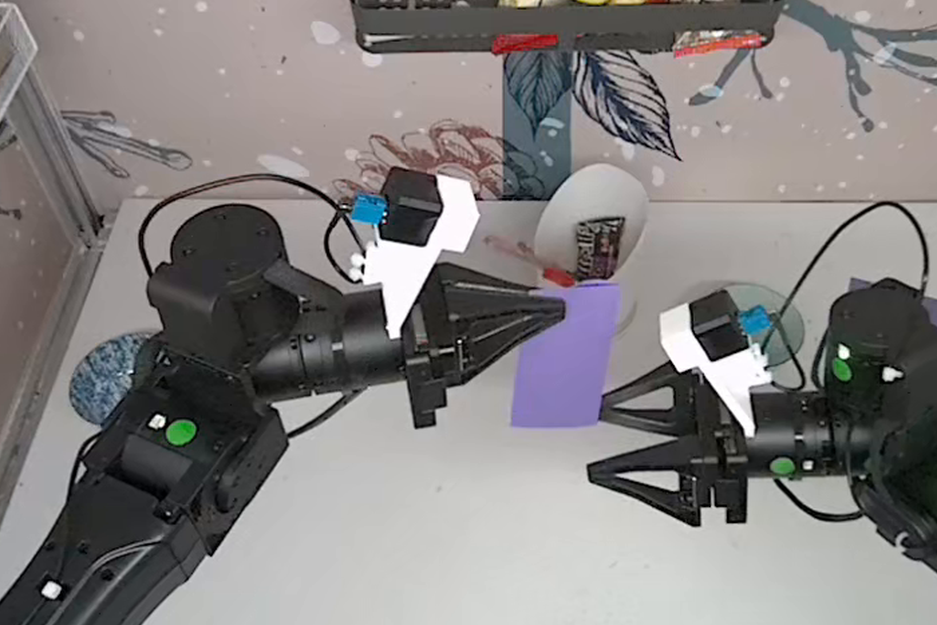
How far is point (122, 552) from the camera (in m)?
0.468
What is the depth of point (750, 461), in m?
0.631
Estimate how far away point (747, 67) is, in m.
1.153
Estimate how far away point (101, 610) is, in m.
0.456
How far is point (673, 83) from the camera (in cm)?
117.1
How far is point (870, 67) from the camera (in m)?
1.156
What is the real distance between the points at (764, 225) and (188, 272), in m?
0.862
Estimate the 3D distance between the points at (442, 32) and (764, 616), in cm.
62.9
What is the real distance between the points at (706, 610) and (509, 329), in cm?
45.2
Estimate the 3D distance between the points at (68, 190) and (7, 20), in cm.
35.1
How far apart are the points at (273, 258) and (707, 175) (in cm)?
85.5
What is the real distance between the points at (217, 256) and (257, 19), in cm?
66.9
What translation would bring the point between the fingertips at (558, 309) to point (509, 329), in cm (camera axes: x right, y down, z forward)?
-3.0, 1.2, 0.2
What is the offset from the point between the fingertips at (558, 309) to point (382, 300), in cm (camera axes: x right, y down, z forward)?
-10.4, -0.6, -3.0
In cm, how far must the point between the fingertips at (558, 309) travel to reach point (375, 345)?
11.6
